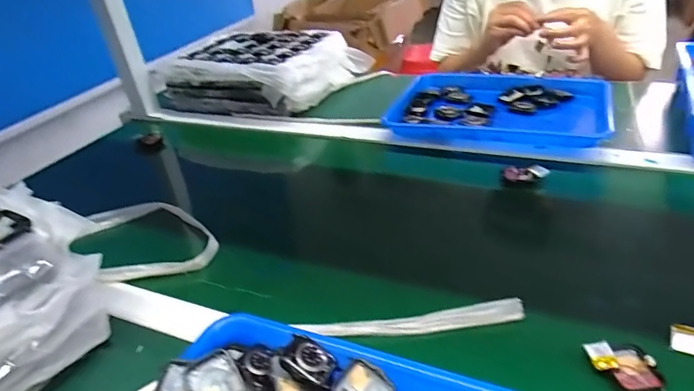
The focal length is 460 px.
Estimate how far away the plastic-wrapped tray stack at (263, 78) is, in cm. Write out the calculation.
Edges: (154, 71), (367, 71)
Physical size ≈ 44.6 cm
Apparent size = 367 − 154 = 213 px
Depth = focal length × physical size / apparent size = 460 × 44.6 / 213 = 96.3 cm
